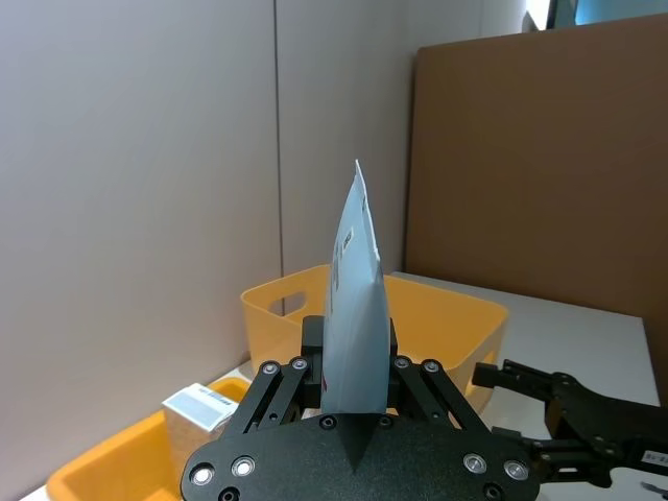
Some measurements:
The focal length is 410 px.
- Let me know the depth of pixel (303, 371). (Unit: cm)
- 16.1 centimetres
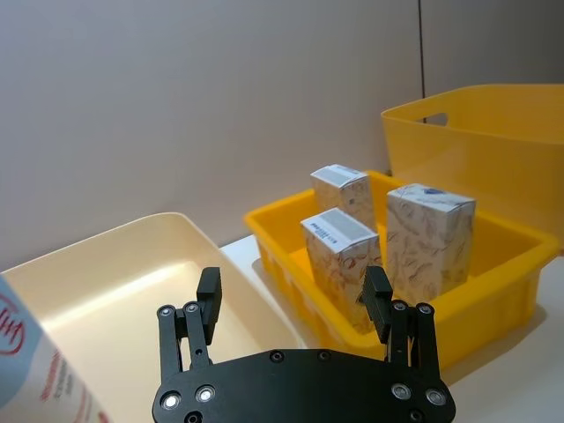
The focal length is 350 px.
- Let me know the depth of pixel (481, 220). (Unit: cm)
- 29.8 centimetres
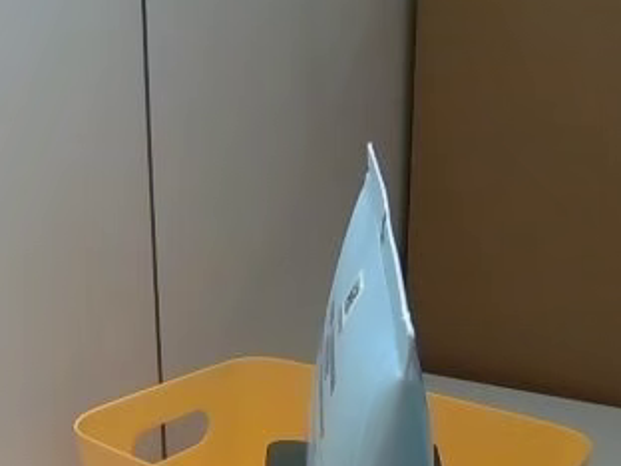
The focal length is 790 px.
- Let me know the depth of pixel (395, 36). (Unit: cm)
- 91.4 centimetres
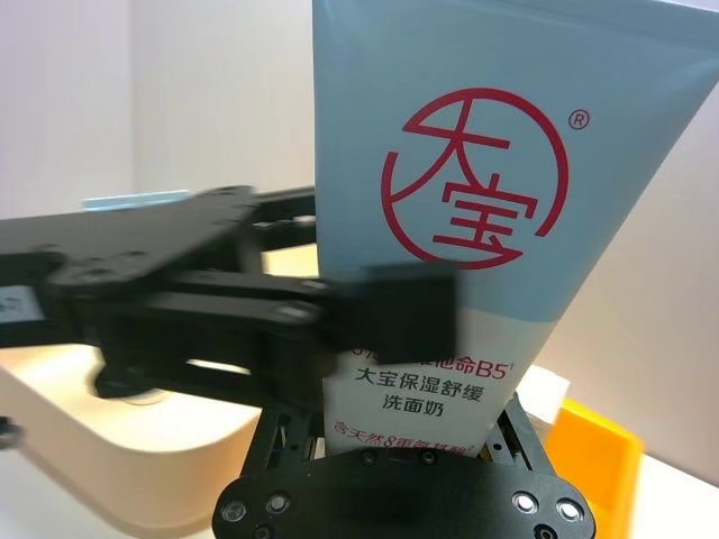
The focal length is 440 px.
- Let me know the depth of pixel (619, 407). (Unit: cm)
- 42.1 centimetres
